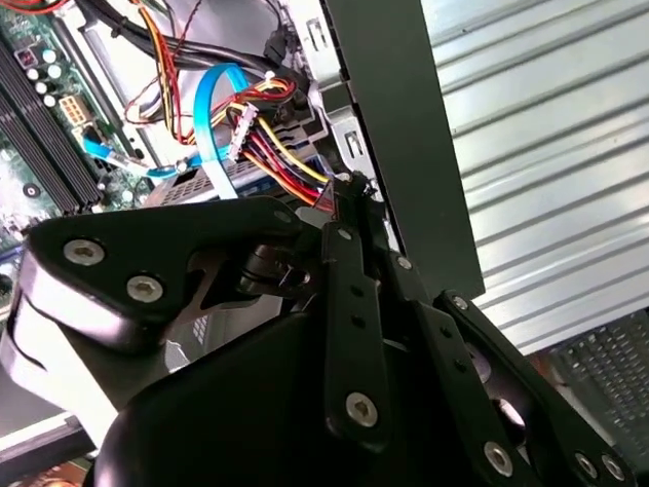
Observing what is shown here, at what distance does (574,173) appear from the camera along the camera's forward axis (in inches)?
15.48

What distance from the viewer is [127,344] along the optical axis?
6.8cm

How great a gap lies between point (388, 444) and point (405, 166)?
0.140 metres

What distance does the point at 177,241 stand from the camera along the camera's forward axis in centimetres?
8.4

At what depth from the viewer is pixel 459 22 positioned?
0.319 m

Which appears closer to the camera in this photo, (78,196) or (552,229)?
(78,196)

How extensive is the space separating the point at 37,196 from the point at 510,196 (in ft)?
1.359

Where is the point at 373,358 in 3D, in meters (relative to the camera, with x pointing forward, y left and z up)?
(0.076, -0.009, -0.021)

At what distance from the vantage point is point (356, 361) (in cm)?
7.4

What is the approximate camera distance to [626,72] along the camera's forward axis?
1.169 ft

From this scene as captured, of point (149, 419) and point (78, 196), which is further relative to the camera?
point (78, 196)

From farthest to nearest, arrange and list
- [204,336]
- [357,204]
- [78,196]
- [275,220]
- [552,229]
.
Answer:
[552,229]
[78,196]
[204,336]
[357,204]
[275,220]

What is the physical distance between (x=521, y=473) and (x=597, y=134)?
408mm

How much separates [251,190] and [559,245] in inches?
14.37

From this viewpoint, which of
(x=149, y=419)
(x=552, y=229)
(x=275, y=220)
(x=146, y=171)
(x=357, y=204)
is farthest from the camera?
(x=552, y=229)

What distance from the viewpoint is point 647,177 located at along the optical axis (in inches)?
15.96

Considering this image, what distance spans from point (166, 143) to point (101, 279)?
11.06 inches

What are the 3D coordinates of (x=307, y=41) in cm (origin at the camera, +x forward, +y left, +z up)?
(15.9, 0.7, 8.0)

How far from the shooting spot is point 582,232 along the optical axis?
425 mm

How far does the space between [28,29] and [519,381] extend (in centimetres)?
34.5

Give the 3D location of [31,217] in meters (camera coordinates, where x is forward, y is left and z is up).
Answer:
(0.320, 0.234, 0.021)

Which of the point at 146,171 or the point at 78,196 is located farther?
the point at 78,196

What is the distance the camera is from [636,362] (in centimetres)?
65.4
